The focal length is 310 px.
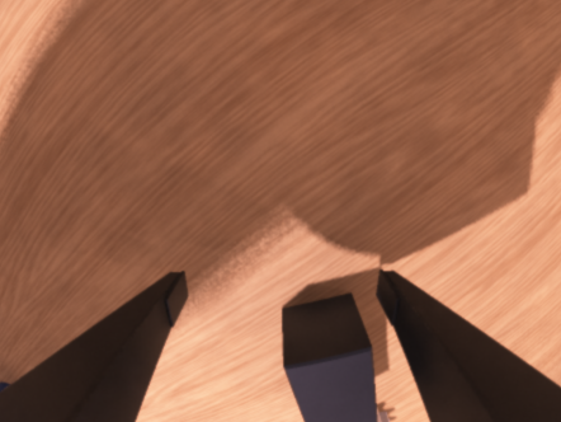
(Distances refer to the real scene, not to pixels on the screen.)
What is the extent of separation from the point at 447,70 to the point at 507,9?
0.049 metres

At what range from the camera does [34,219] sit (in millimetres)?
112

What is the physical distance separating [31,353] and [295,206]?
7.90 inches

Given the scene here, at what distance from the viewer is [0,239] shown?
115 mm

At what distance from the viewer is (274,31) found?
9.2 centimetres

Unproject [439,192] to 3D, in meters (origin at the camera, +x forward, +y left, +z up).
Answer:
(0.111, -0.064, 0.007)

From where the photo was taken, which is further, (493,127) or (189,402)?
(189,402)

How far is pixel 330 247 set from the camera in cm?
11.7

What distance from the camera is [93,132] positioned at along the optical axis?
0.333 feet

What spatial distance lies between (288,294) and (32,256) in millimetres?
130

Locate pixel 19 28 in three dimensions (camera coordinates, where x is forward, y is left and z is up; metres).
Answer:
(0.084, 0.117, 0.082)

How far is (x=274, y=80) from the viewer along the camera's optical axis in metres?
0.098

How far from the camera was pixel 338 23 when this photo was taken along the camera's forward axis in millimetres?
92

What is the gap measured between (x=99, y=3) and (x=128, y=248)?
102 millimetres

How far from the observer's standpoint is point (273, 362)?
13.6 cm
